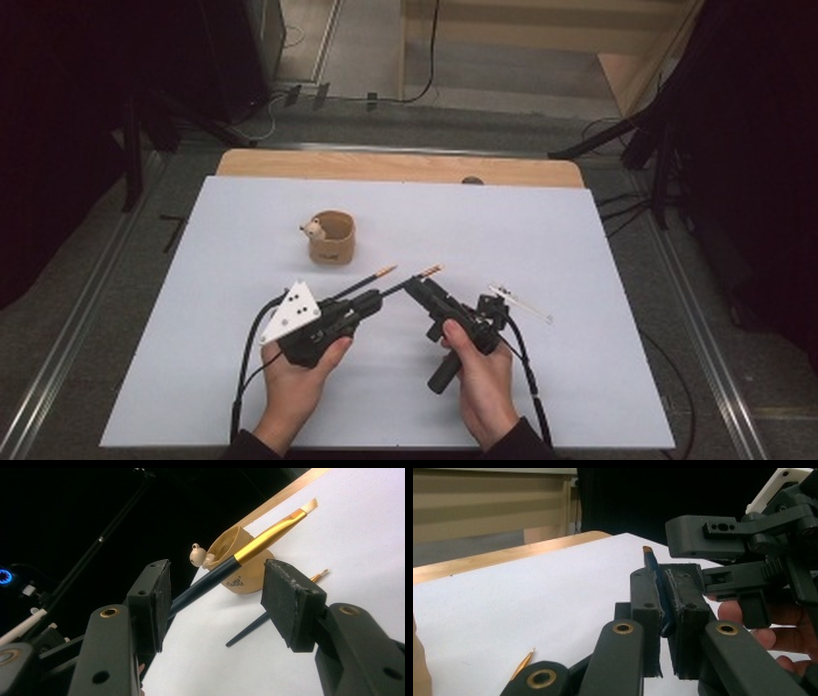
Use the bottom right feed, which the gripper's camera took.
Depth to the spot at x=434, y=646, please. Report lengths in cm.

Roughly 24.5cm

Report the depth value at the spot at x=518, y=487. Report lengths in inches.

Roughly 61.7in

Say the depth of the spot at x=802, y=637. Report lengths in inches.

Roughly 6.8in

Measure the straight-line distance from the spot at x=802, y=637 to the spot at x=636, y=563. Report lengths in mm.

Roughly 318mm

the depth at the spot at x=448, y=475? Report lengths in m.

Roughly 1.312m

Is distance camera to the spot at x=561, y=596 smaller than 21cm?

Nope

